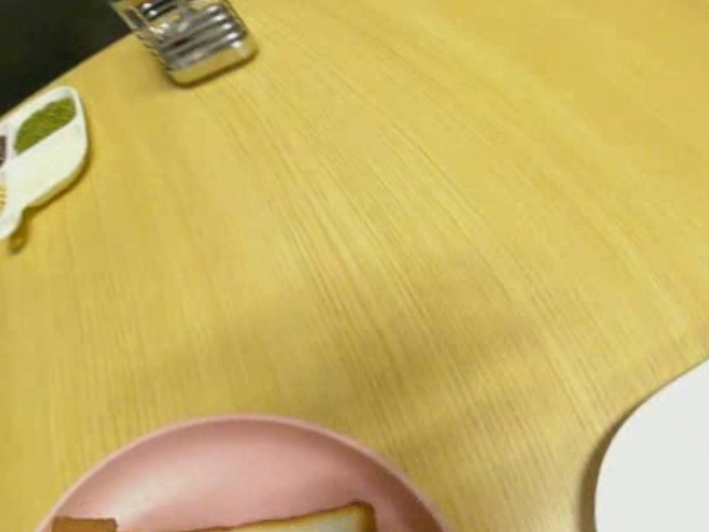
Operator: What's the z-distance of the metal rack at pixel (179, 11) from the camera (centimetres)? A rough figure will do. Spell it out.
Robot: thirty-eight centimetres
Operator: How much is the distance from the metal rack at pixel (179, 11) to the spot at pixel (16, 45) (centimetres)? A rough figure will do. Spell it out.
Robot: twenty-five centimetres
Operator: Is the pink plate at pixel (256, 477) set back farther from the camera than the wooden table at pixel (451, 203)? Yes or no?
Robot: no
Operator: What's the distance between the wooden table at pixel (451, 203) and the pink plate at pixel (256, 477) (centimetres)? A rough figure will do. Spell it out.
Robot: eighteen centimetres
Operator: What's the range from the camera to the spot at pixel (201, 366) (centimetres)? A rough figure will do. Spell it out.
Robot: twenty-eight centimetres
